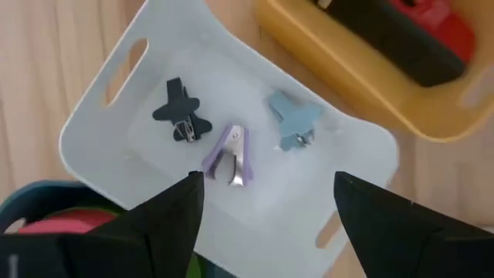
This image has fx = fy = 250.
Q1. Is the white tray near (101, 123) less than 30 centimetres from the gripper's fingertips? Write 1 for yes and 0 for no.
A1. 1

